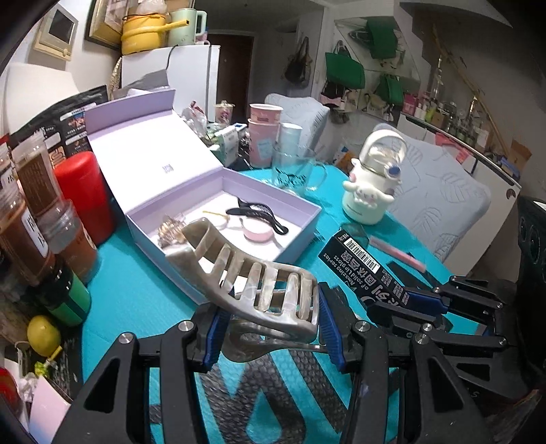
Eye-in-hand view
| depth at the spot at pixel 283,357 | 20.1 cm |
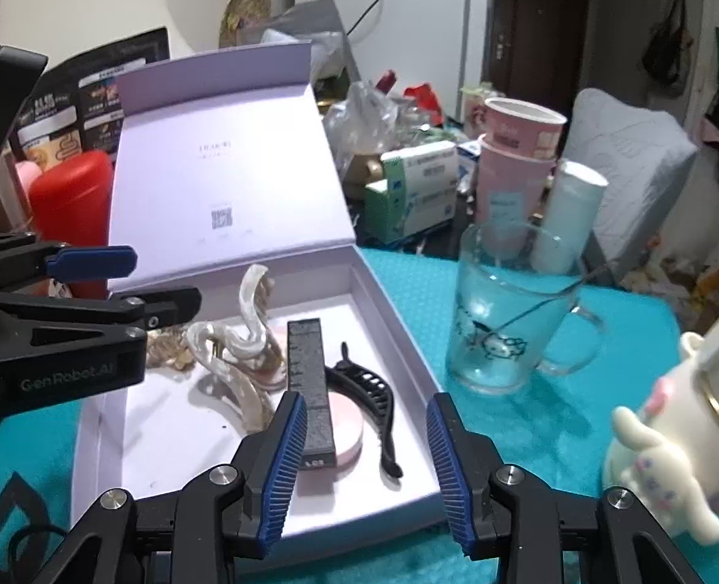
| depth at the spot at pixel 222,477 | 7.6 cm |
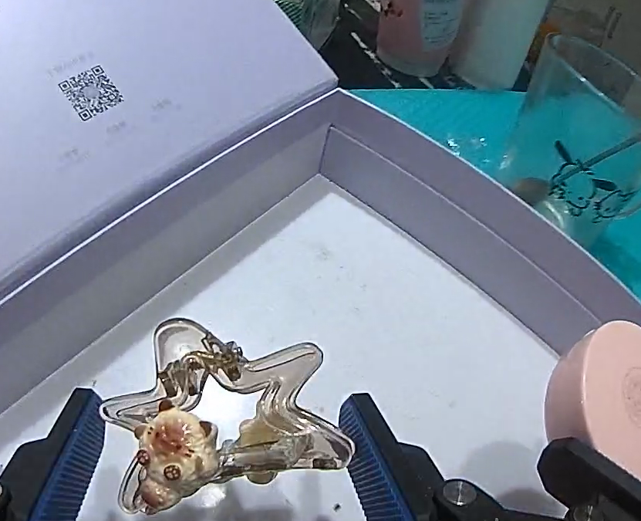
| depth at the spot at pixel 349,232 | 23.6 cm |
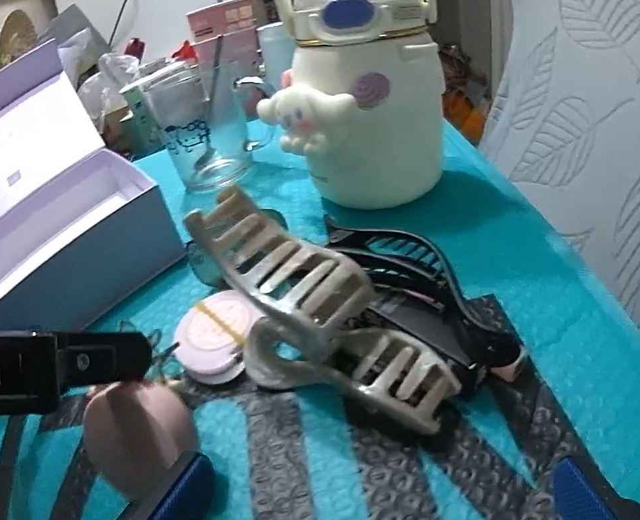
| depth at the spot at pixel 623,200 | 26.7 cm |
